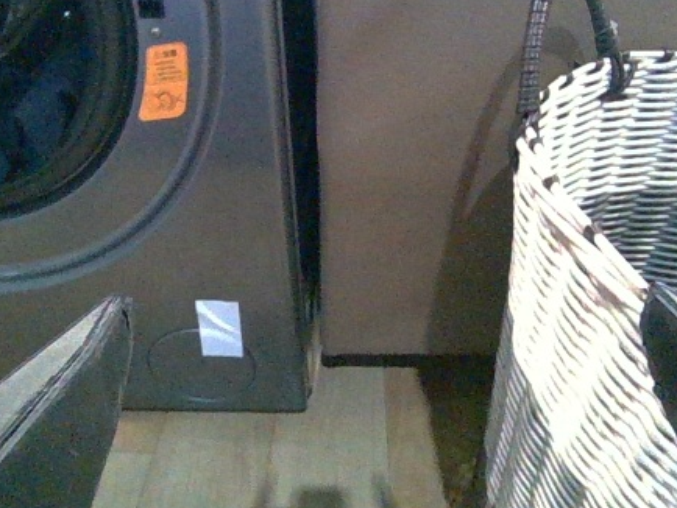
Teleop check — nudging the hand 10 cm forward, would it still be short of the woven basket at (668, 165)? yes
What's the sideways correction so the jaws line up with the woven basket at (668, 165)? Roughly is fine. right by 24 cm
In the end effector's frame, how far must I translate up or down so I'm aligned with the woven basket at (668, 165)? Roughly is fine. down by 15 cm
